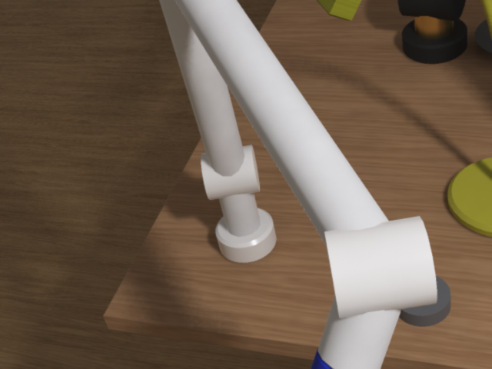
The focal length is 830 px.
Distance from camera to the point at (246, 192): does it exceed 200 cm? Yes or no? No
At what distance from the camera does the point at (470, 108) appear in centimeters? Leave out the unit. 121.6
Which of these two is further from the camera: the point at (435, 308), the point at (121, 187)? point at (121, 187)
